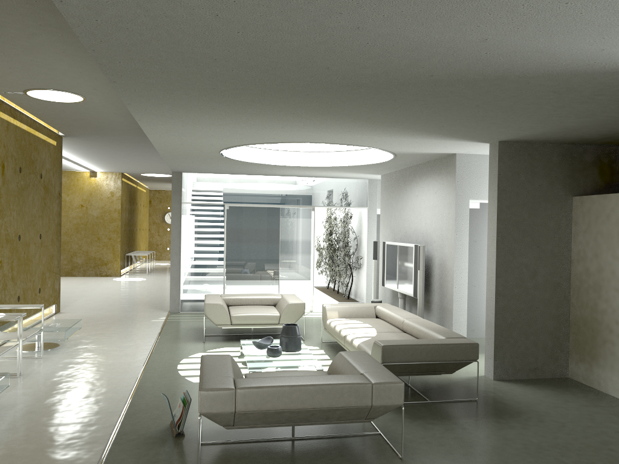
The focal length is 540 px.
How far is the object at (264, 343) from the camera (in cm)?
650.5
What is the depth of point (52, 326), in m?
7.12
